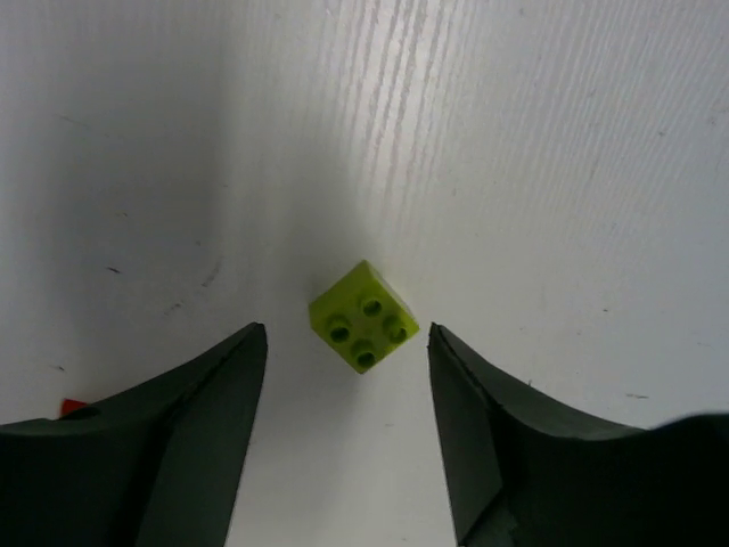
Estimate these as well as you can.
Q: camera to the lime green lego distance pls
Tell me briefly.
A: Estimated at 17.2 cm.
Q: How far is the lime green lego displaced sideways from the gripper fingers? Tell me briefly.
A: Close to 0.5 cm right.
